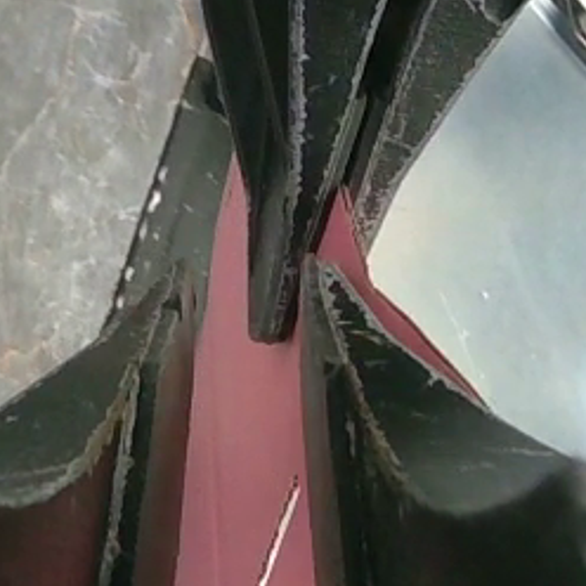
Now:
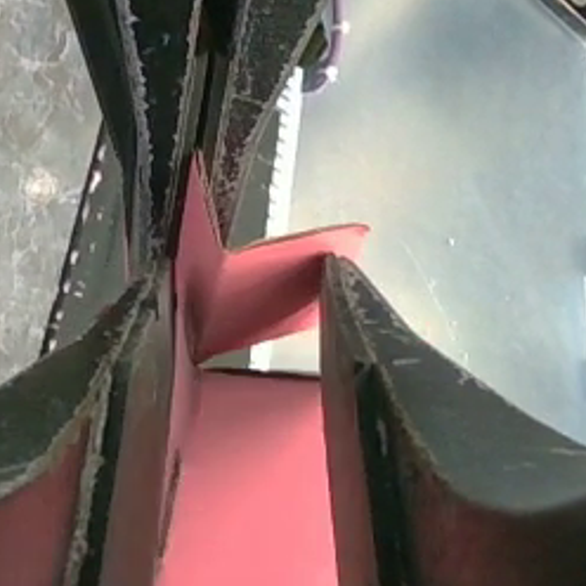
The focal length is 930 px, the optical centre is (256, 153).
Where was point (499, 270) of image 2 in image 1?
[528, 328]
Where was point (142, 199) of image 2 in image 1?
[283, 229]
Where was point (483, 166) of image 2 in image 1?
[519, 223]
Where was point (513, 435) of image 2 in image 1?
on the gripper
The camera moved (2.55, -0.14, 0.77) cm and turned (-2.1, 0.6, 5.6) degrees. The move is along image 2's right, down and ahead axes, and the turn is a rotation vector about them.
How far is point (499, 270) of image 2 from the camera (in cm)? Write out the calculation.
In image 1: (528, 328)
Lens distortion: small
Corrected for the turn = (528, 328) rotated by (2.1, -0.6, -5.6) degrees = (530, 266)
Shift in x = 530 − 499 = 31 px
Pixels from centre = 530 − 256 = 274 px
Depth = (focal length × move right − pixels from centre × move ahead) ÷ shift = (930 × 2.55 − 274 × 0.77) ÷ 31 = (2371.5 − 210.98) ÷ 31 = 2160.52 ÷ 31 = 69.7 cm
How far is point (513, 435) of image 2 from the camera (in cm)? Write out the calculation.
In image 1: it moves with the camera, so can't triangulate
Depth ≈ 7.8 cm
